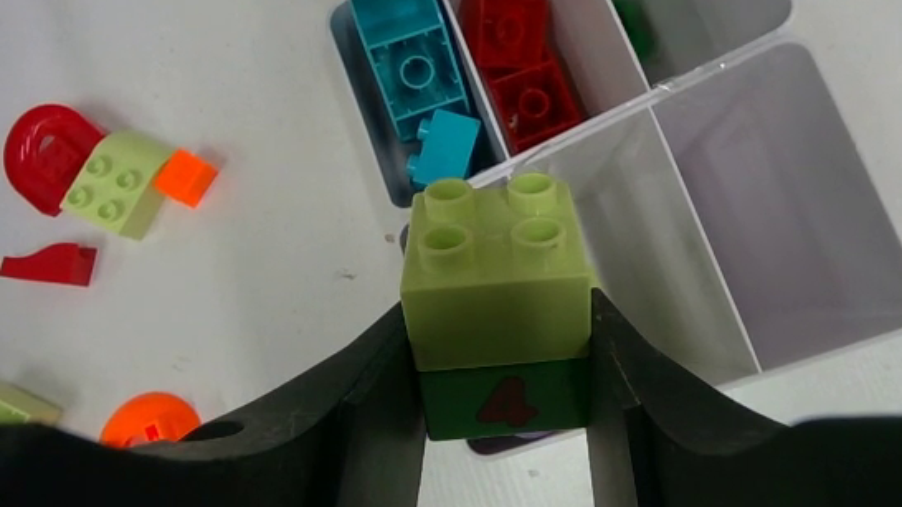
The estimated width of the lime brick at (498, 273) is 31 mm.
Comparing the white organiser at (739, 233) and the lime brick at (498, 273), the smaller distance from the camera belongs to the lime brick.
